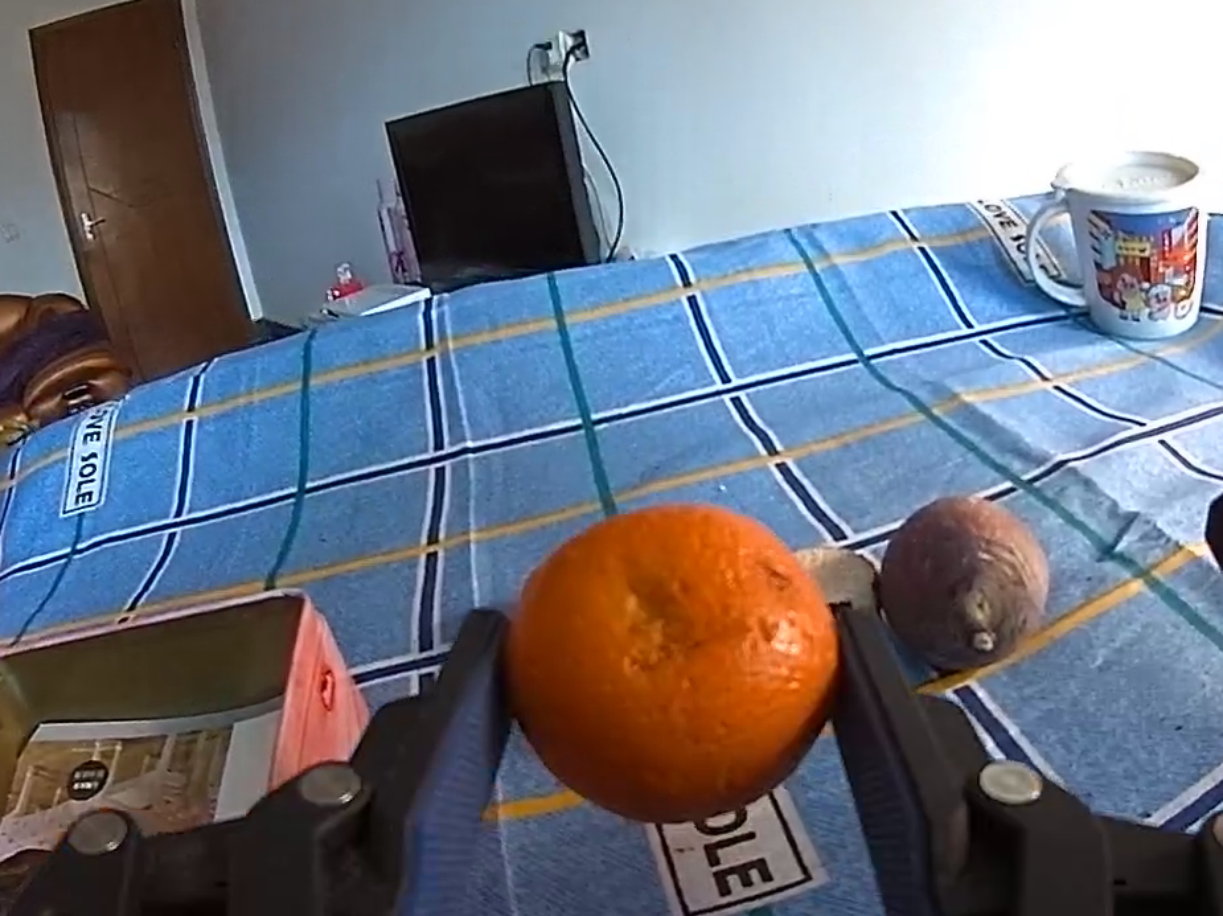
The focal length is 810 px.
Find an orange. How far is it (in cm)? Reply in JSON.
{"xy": [673, 650], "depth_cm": 9.7}
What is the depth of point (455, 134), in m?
1.844
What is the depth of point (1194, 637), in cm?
20.2
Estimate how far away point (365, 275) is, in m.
2.940
